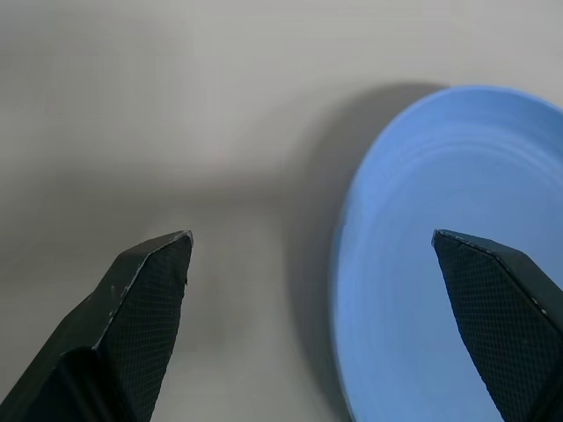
greater camera distance (pixel (102, 139), pixel (320, 102)): pixel (320, 102)
pixel (257, 264) to pixel (475, 154) straight line: 5.2 in
nearer item, pixel (436, 188) vs pixel (257, 264): pixel (257, 264)
